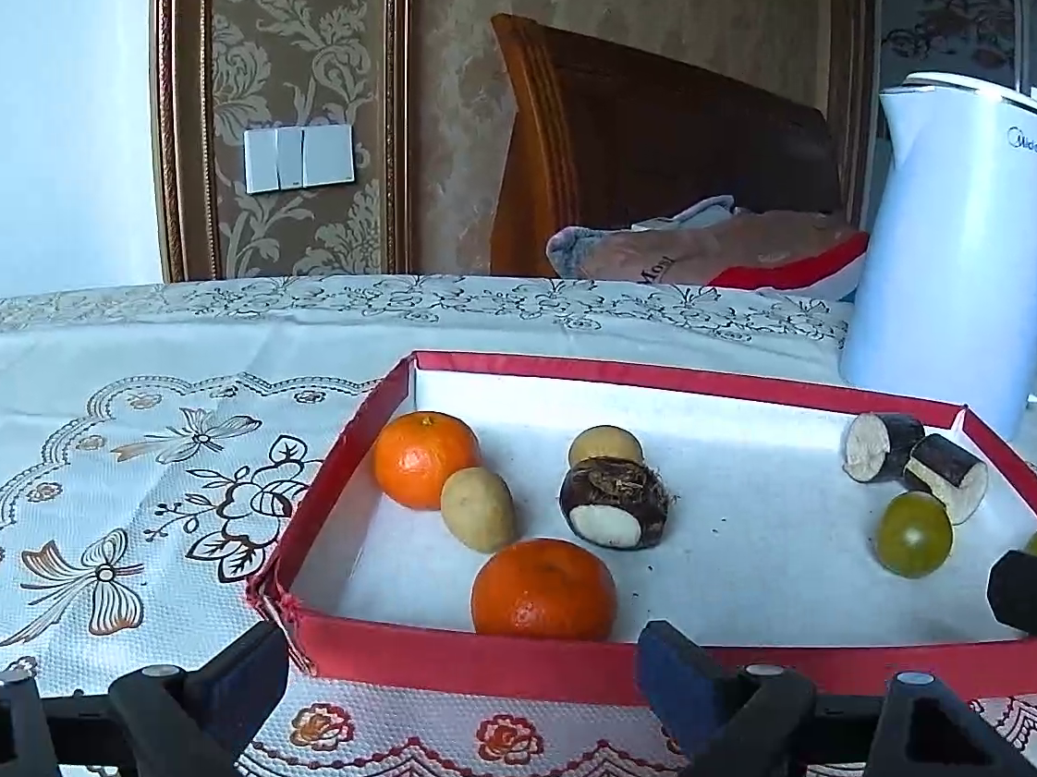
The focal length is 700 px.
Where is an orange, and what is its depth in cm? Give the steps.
Location: (540, 588)
Edge pixels: (473, 584), (614, 592)
Size in pixels = √((614 - 473)² + (592 - 584)²) = 141 px
True size ≈ 4.2 cm
Depth = focal length × true size / size in pixels = 700 × 4.2 / 141 = 20.9 cm
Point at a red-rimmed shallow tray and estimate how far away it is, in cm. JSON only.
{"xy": [765, 567], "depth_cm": 25.0}
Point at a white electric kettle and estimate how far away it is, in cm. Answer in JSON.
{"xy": [956, 317], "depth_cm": 34.8}
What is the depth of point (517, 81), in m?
1.094
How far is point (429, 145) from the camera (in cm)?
109.8
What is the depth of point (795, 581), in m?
0.242
